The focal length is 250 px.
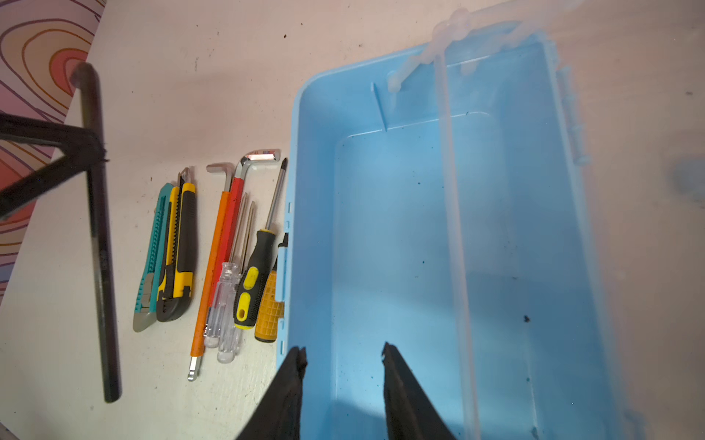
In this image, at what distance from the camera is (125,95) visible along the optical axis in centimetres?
39.9

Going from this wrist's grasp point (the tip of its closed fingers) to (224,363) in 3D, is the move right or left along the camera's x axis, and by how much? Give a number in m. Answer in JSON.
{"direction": "left", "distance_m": 0.102}

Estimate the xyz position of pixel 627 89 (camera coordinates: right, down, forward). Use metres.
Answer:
(0.204, -0.086, 0.174)

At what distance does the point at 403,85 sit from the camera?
180mm

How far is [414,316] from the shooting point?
188mm

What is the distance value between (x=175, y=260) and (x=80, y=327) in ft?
0.632

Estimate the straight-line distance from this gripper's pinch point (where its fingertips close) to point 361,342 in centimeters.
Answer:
11.3

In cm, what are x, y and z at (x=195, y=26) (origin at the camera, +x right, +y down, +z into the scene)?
(-21.6, -27.4, 37.2)

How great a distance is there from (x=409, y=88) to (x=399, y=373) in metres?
0.176

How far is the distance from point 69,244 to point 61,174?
349 mm

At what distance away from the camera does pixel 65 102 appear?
0.494 metres

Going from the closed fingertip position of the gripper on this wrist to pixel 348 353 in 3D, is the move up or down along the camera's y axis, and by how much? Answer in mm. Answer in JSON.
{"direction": "down", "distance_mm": 51}

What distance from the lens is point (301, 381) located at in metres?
0.088

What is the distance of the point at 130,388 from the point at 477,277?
0.369 metres

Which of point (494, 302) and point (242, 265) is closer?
point (494, 302)

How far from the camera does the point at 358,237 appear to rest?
0.215m

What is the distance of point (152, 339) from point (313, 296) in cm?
22.6

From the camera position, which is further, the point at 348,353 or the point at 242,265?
the point at 242,265

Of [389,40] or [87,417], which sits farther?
[87,417]

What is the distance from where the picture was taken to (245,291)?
8.60 inches

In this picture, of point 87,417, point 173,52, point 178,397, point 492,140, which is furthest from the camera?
point 173,52

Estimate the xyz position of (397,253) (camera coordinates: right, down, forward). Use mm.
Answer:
(48, 27, 201)

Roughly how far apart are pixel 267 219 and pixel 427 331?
0.169 meters

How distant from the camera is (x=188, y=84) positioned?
0.347 m

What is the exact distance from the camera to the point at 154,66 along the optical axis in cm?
38.8

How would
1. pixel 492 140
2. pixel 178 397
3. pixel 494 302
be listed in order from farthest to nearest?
pixel 178 397 → pixel 492 140 → pixel 494 302

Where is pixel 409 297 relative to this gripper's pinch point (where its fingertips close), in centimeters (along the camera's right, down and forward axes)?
(5.7, 0.7, 9.7)
